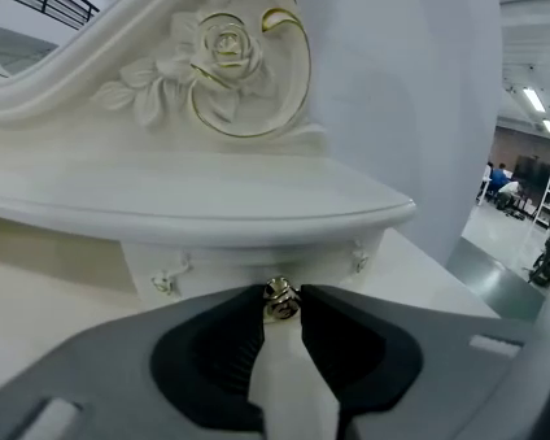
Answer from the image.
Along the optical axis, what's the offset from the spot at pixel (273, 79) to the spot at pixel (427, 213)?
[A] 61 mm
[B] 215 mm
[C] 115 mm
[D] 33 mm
[B] 215 mm

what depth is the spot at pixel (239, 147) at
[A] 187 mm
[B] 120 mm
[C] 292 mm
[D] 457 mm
[A] 187 mm

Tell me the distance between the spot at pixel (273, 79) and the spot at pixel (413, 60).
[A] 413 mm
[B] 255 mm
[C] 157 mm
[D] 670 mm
[B] 255 mm

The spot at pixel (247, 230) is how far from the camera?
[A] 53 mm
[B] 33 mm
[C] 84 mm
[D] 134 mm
[C] 84 mm

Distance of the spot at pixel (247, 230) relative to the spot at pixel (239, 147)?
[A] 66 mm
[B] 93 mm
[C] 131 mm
[C] 131 mm

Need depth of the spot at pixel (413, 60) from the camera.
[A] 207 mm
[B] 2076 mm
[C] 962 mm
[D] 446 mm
[A] 207 mm

